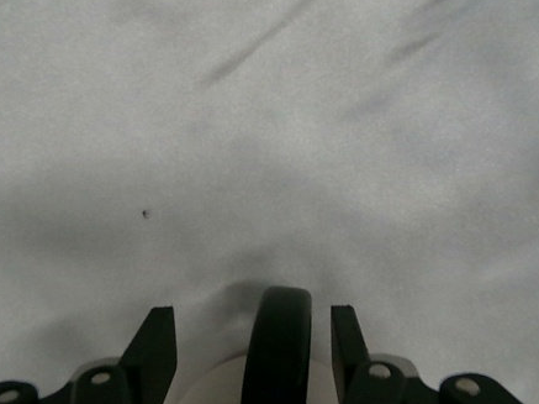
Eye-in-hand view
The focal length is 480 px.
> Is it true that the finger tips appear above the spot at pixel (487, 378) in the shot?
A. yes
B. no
A
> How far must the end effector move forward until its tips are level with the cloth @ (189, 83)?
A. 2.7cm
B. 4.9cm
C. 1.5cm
A
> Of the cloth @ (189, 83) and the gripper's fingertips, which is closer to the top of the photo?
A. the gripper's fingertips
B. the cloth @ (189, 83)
B
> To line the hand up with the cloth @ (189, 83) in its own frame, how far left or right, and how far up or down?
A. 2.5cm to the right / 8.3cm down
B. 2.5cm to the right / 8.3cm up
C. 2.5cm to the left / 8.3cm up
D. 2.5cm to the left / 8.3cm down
C
